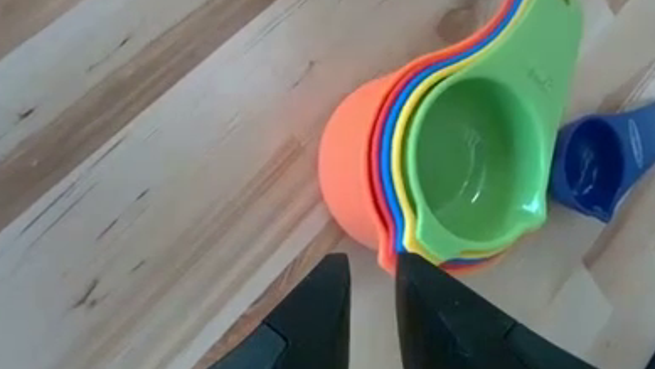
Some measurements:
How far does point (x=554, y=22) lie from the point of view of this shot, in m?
0.224 m.

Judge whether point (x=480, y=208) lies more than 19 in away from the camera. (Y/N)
N.

